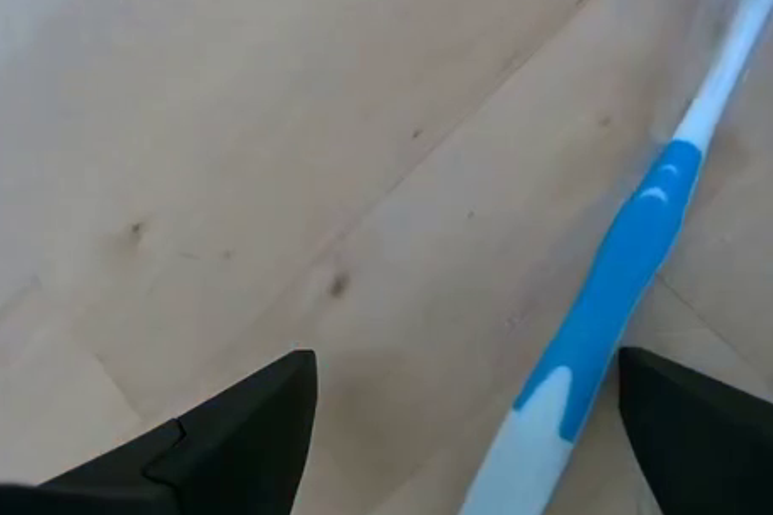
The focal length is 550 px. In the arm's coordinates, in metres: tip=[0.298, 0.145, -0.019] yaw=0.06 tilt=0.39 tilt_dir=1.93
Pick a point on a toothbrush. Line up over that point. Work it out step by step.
Toothbrush: pixel (529, 453)
Where the gripper would land: (465, 367)
Error right in the image ~ 0.011 m
Error up in the image ~ -0.013 m
Image right, in the arm's axes = (cos(yaw), sin(yaw)) = (cos(0.06), sin(0.06)) = (0.998, 0.060)
Image up, in the arm's axes = (-sin(yaw), cos(yaw)) = (-0.060, 0.998)
Move = error right * image right + error up * image up = 0.011 * (0.998, 0.060) + (-0.013) * (-0.060, 0.998) = (0.012, -0.012) m
Target = tip + move = (0.298, 0.145) + (0.012, -0.012) = (0.310, 0.133) m
Distance to move = sqrt(0.012**2 + (-0.012)**2) = 0.017 m
Lined up to begin with (within 0.02 m)? 0.017 < 0.02, so yes
